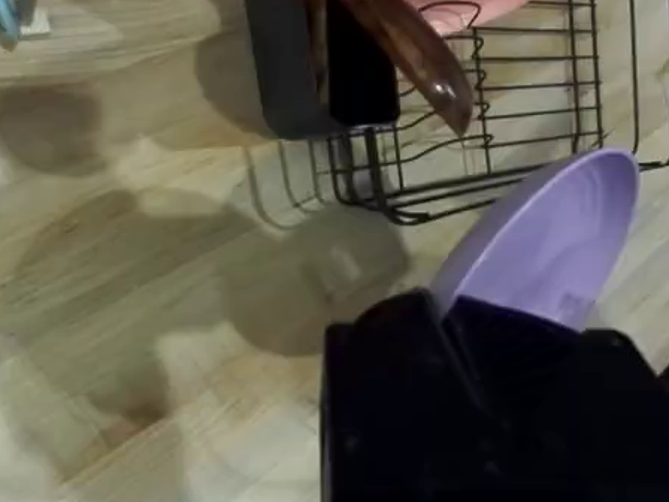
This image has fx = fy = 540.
- From where this photo was taken, how far away is the spot at 602,308? (Unit: inches) A rough figure will do. Leave out the unit.
= 27
- Could you tell me how far apart the spot at 135,381 and the spot at 290,475 really are? (Unit: inches) A rough figure will do. Leave out the unit.
= 6
- Okay, the spot at 593,115 versus the spot at 108,342: which one's closer to the camera?
= spot at 108,342
- If I drew a straight line from the spot at 108,342 to the spot at 135,186, how long would it be? (Unit: inches) A rough figure will do. Leave out the unit.
= 4
- Report the depth value at the spot at 135,381. (Unit: inches) A rough figure will do. Leave out the unit.
= 15
- Tell me which of the spot at 135,186 and the spot at 290,475 sits nearer to the lens.
= spot at 135,186
- How far is the spot at 114,27 from where the picture was taken? (Unit: inches) A rough figure will do. Leave out the unit.
= 14
- How far is the spot at 593,115 located from the spot at 114,27? (Unit: inches) A rough figure will do. Leave out the unit.
= 21
